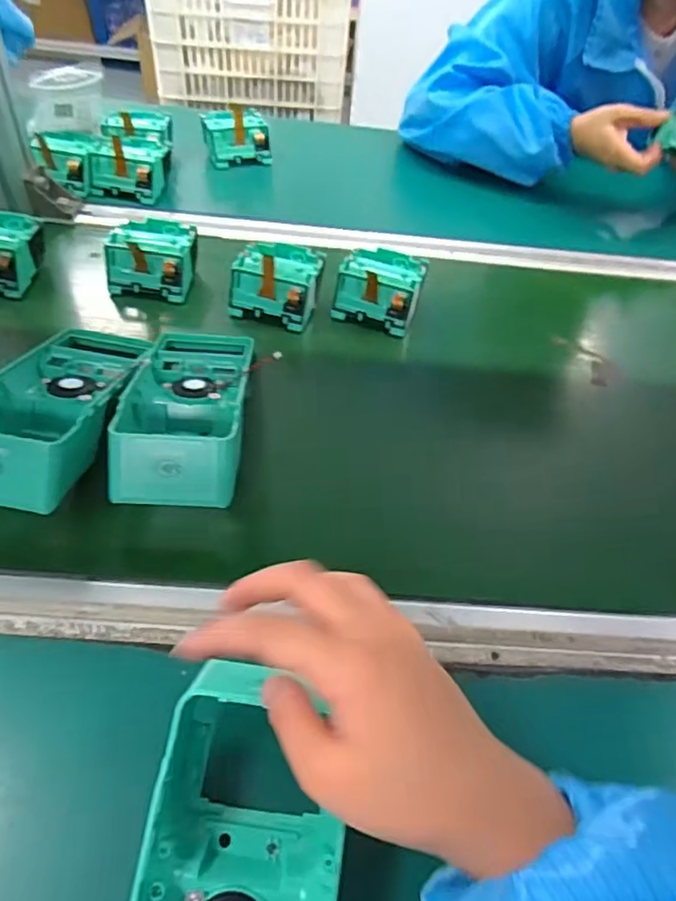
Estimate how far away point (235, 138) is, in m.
0.718
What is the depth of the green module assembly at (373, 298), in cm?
56.9
